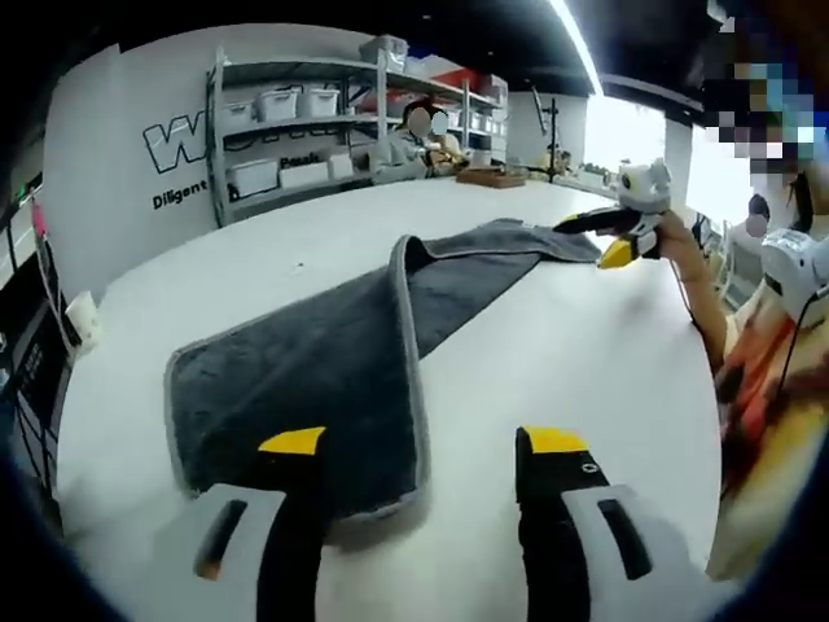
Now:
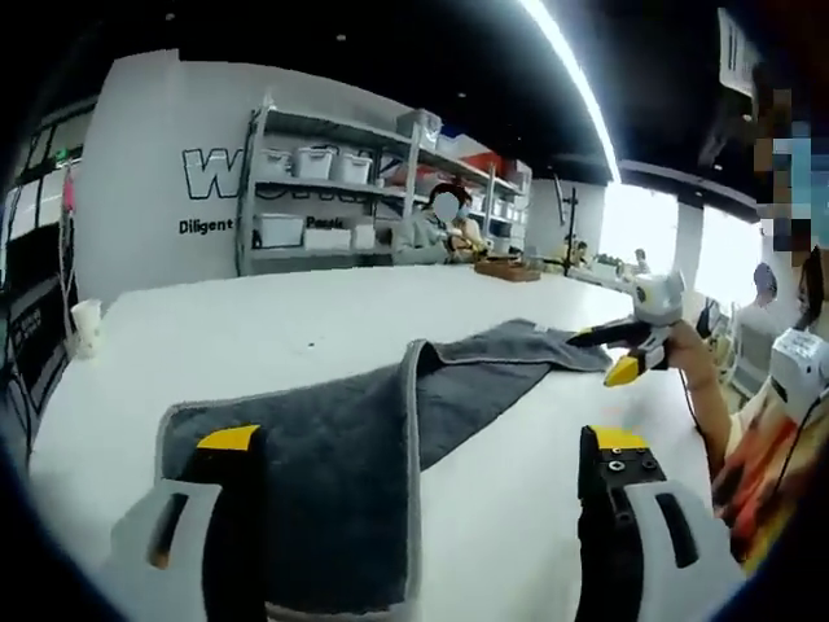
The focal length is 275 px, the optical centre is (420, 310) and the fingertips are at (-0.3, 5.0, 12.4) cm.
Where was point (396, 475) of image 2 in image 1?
[394, 361]
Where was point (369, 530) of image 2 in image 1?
[375, 423]
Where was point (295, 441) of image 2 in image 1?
[292, 350]
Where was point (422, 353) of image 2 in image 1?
[409, 246]
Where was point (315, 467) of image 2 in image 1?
[314, 369]
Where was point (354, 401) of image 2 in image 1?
[346, 303]
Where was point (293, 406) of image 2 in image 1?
[288, 320]
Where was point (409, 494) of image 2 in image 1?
[410, 379]
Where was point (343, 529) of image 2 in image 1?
[350, 427]
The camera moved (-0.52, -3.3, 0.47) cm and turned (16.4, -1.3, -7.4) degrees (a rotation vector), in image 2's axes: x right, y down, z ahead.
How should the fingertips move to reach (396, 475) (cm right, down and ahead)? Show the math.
Same point in image 1: (394, 361)
Lens distortion: too large to triangulate
Depth by eye ≈ 19.0 cm
Right of the camera ≈ -1.9 cm
Down from the camera ≈ 13.1 cm
From the fingertips = (right, down, depth) - fingertips = (-1.9, 13.1, 19.0) - (-0.3, 5.0, 12.4) = (-1.6, 8.1, 6.6) cm
Between the fingers? no
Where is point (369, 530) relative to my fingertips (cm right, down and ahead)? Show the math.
Same point in image 1: (375, 423)
Lens distortion: too large to triangulate
Depth by eye ≈ 13.9 cm
Right of the camera ≈ -3.4 cm
Down from the camera ≈ 14.9 cm
From the fingertips = (right, down, depth) - fingertips = (-3.4, 14.9, 13.9) - (-0.3, 5.0, 12.4) = (-3.1, 9.9, 1.5) cm
Between the fingers? no
